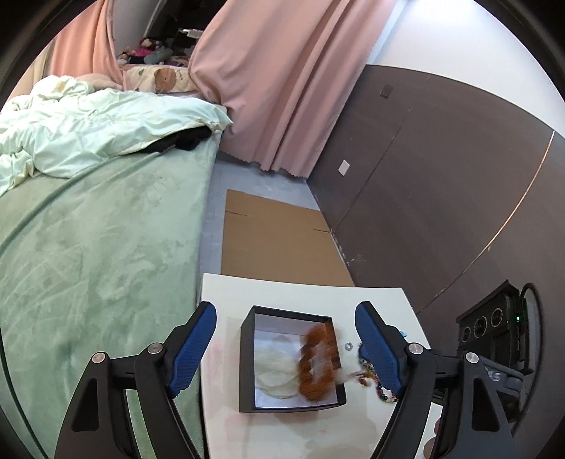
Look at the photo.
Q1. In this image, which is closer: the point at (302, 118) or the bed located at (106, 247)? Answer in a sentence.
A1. Pretty sure it's the bed located at (106, 247).

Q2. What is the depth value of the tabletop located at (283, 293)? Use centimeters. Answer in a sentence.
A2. I'd say 33.6 centimeters.

